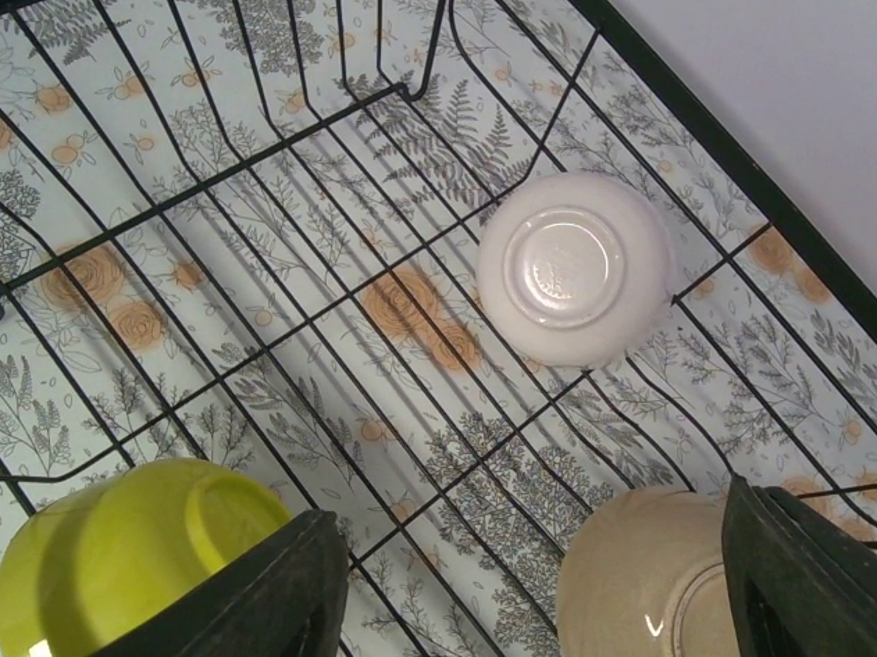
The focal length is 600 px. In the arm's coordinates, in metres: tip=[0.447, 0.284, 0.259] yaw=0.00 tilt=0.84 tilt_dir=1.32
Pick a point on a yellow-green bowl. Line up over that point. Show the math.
Yellow-green bowl: at (117, 549)
Going straight down, the gripper lands at: (415, 551)
Error right in the picture: about -0.102 m
Error up in the picture: about -0.001 m
Picture right, in the arm's axes = (cos(yaw), sin(yaw)) = (cos(0.00), sin(0.00)) = (1.000, 0.000)
Picture up, in the arm's axes = (-sin(yaw), cos(yaw)) = (0.000, 1.000)
Move = error right * picture right + error up * picture up = -0.102 * (1.000, 0.000) + (-0.001) * (0.000, 1.000) = (-0.102, -0.001) m
Target = tip + move = (0.447, 0.284) + (-0.102, -0.001) = (0.345, 0.283) m
Length of the move = sqrt((-0.102)^2 + (-0.001)^2) = 0.102 m
Lined up before the move (within 0.02 m)? 0.102 >= 0.02, so no
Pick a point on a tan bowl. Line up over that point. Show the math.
Tan bowl: at (641, 579)
Going straight down, the gripper lands at: (415, 551)
Error right in the picture: about 0.090 m
Error up in the picture: about -0.011 m
Picture right, in the arm's axes = (cos(yaw), sin(yaw)) = (cos(0.00), sin(0.00)) = (1.000, 0.000)
Picture up, in the arm's axes = (-sin(yaw), cos(yaw)) = (0.000, 1.000)
Move = error right * picture right + error up * picture up = 0.090 * (1.000, 0.000) + (-0.011) * (0.000, 1.000) = (0.090, -0.011) m
Target = tip + move = (0.447, 0.284) + (0.090, -0.011) = (0.537, 0.273) m
Length of the move = sqrt(0.090^2 + (-0.011)^2) = 0.091 m
Lined up before the move (within 0.02 m)? 0.091 >= 0.02, so no
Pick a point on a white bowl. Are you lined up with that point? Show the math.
White bowl: at (576, 268)
Going straight down, the gripper lands at: (415, 551)
Error right in the picture: about 0.062 m
Error up in the picture: about 0.129 m
Picture right, in the arm's axes = (cos(yaw), sin(yaw)) = (cos(0.00), sin(0.00)) = (1.000, 0.000)
Picture up, in the arm's axes = (-sin(yaw), cos(yaw)) = (0.000, 1.000)
Move = error right * picture right + error up * picture up = 0.062 * (1.000, 0.000) + 0.129 * (0.000, 1.000) = (0.062, 0.129) m
Target = tip + move = (0.447, 0.284) + (0.062, 0.129) = (0.509, 0.413) m
Length of the move = sqrt(0.062^2 + 0.129^2) = 0.143 m
Lined up (within 0.02 m)? 0.143 >= 0.02, so no
